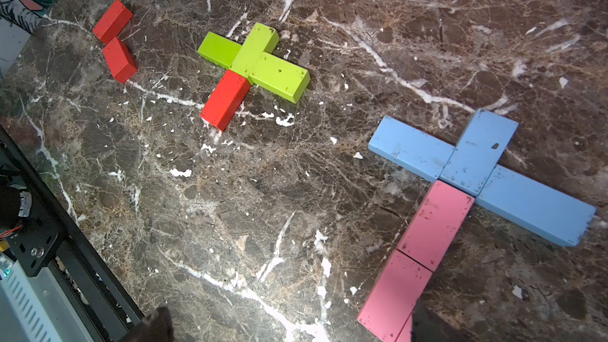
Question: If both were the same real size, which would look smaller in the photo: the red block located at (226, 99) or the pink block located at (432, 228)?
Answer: the red block

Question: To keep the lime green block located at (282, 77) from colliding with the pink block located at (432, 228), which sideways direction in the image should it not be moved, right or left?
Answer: right

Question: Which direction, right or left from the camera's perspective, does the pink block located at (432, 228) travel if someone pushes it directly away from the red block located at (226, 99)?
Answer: right

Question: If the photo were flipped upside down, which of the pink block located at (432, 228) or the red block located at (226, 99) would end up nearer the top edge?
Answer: the pink block

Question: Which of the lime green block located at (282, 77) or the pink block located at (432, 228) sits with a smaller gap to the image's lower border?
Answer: the pink block

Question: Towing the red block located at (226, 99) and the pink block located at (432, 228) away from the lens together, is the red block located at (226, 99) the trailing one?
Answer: no

